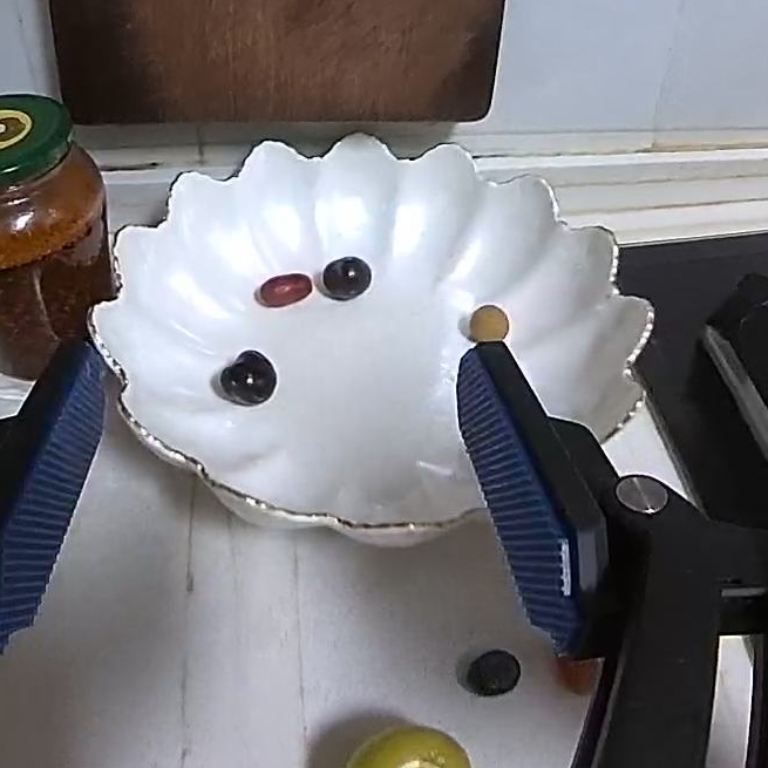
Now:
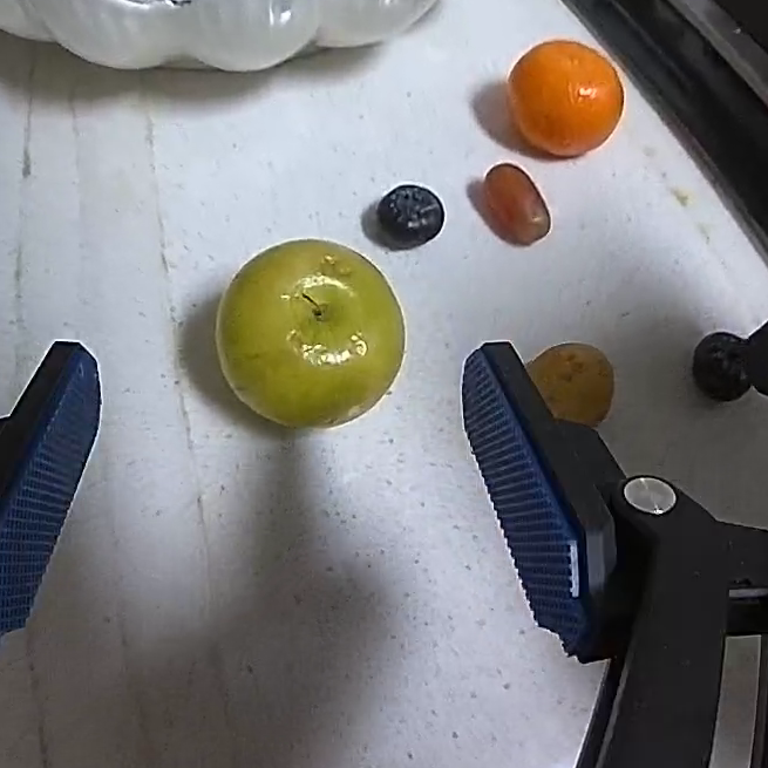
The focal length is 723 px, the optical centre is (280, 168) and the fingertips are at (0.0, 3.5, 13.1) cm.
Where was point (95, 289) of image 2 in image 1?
[244, 714]
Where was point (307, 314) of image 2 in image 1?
out of view
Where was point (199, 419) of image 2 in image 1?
out of view
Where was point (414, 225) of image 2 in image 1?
[496, 687]
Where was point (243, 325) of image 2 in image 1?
out of view
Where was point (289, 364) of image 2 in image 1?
out of view
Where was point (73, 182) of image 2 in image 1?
[228, 607]
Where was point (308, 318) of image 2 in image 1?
out of view
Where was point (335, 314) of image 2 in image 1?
out of view
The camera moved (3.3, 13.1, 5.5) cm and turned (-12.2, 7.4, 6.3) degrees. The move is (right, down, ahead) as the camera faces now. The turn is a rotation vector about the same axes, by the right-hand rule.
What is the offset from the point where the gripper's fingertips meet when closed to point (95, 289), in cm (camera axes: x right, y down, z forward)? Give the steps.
Match in image 1: (244, 714)
Lens distortion: too large to triangulate
Estimated depth: about 22.3 cm
Right of the camera: about -5.9 cm
Down from the camera: about 3.8 cm
From the fingertips = (right, down, depth) - fingertips = (-5.9, 3.8, 22.3) - (0.0, 3.5, 13.1) = (-5.9, 0.3, 9.2) cm
Between the fingers? no
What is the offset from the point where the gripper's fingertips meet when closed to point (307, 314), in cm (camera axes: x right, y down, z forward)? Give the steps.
Match in image 1: out of view, so can't triangulate
Estimated depth: about 16.6 cm
Right of the camera = (x - centre x) * depth / focal length = (307 - 280) * 16.6 / 723 = 0.6 cm
Down from the camera = (y - centre y) * depth / focal length = (314 - 168) * 16.6 / 723 = 3.4 cm
From the fingertips = (right, down, depth) - fingertips = (0.6, 3.4, 16.6) - (0.0, 3.5, 13.1) = (0.6, -0.1, 3.5) cm
Between the fingers? no
